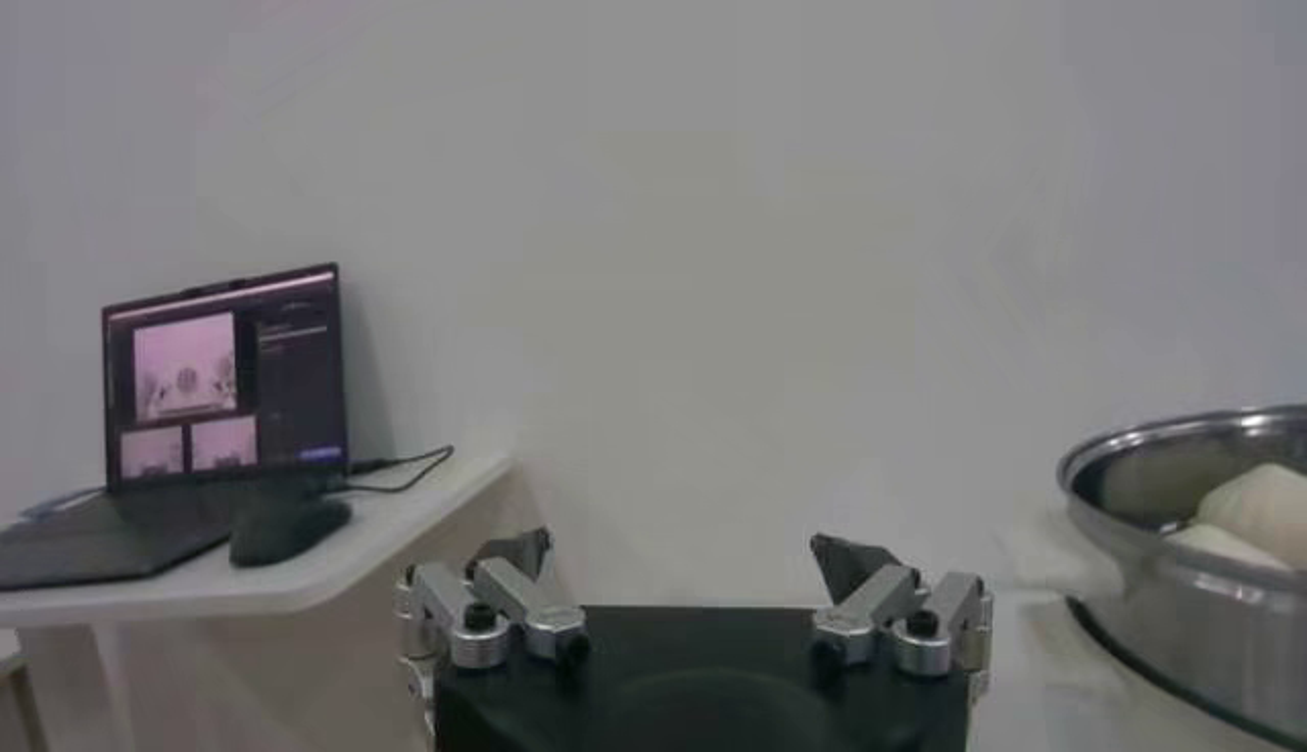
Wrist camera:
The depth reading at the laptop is 0.811 m.
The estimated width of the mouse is 0.043 m.
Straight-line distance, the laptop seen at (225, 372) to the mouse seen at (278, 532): 0.383 m.
